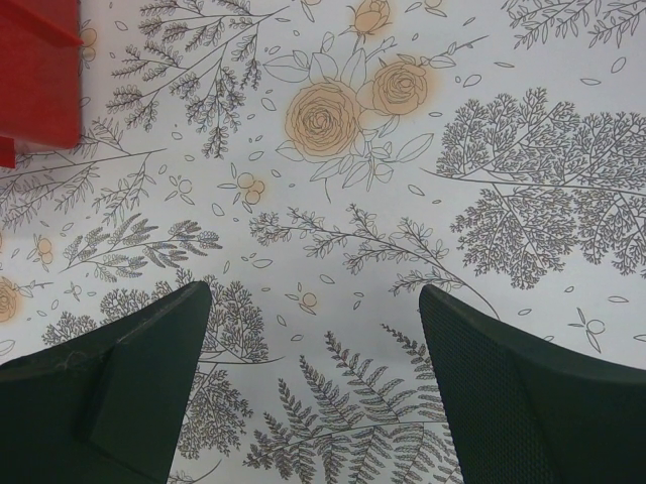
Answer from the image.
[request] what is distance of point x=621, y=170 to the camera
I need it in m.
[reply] Looks like 0.170 m.
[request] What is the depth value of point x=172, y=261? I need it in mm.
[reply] 225 mm, roughly.
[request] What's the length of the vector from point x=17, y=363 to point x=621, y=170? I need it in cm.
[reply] It's about 22.0 cm.
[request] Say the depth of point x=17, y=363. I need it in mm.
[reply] 76 mm or so.
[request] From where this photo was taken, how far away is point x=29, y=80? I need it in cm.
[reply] About 20.0 cm.
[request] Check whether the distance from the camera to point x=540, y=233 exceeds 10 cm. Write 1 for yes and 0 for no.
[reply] 1
